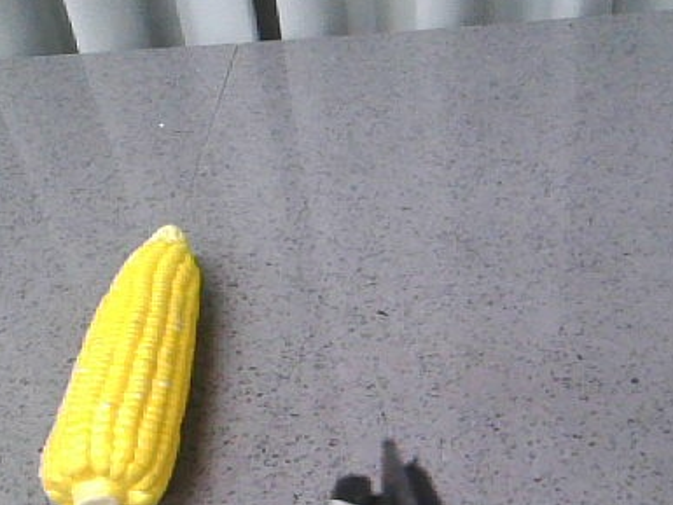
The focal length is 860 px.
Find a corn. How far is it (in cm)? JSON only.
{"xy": [109, 453], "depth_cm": 32.1}
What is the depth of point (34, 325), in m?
0.45
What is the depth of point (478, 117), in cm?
58.8
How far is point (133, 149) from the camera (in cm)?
59.2
